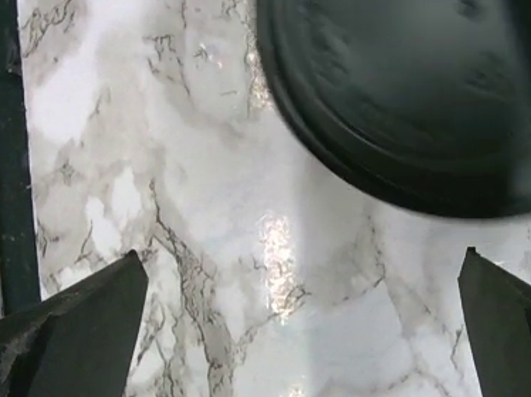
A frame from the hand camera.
Q1. The round black sip lid at (x=528, y=43) sideways from the fingers: how far? In inches, please.
A1. 1.6 right

